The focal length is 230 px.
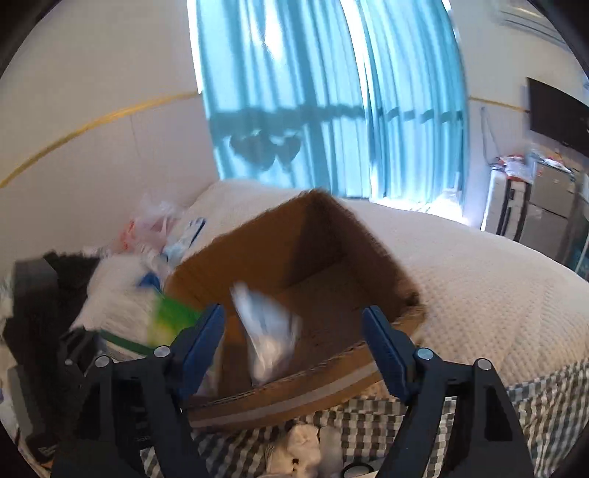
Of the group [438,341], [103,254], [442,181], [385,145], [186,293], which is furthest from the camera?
[385,145]

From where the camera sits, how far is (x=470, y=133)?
46.77 inches

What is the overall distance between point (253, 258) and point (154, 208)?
0.542 metres

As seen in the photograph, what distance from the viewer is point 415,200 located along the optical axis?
1.904 metres

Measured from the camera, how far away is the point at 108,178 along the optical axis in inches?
22.26

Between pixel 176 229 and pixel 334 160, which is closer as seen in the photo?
pixel 176 229

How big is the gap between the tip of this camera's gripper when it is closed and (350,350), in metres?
0.048

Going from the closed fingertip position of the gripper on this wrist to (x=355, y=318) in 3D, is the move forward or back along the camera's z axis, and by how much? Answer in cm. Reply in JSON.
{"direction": "forward", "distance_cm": 15.8}

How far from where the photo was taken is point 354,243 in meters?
0.260

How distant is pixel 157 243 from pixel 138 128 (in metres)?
0.446

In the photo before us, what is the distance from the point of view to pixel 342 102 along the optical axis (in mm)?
1472

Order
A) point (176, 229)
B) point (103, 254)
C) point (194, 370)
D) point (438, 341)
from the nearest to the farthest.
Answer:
point (194, 370) → point (438, 341) → point (103, 254) → point (176, 229)

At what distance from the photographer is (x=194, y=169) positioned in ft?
2.689

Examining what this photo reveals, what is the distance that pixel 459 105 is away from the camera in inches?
45.89

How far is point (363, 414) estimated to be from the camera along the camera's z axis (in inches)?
7.90

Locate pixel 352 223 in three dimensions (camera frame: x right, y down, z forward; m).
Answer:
(0.060, -0.024, 0.228)

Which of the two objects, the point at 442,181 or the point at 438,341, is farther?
the point at 442,181

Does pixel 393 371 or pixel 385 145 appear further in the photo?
pixel 385 145

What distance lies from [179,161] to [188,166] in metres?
0.045

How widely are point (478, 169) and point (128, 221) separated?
2.192 m

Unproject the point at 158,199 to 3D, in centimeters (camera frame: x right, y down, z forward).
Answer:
(-51.8, -18.1, 73.9)

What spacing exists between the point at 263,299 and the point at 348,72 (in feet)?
6.145

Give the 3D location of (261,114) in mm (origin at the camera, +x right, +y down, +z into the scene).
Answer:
(-167, -672, 1007)

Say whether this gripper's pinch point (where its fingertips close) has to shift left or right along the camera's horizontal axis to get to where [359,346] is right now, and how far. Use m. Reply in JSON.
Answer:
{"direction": "right", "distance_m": 0.042}

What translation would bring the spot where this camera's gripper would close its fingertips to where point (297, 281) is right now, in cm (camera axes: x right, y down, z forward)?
(0.5, 2.1, 24.1)

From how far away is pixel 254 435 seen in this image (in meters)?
0.212

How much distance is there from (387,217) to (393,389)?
44.4 cm
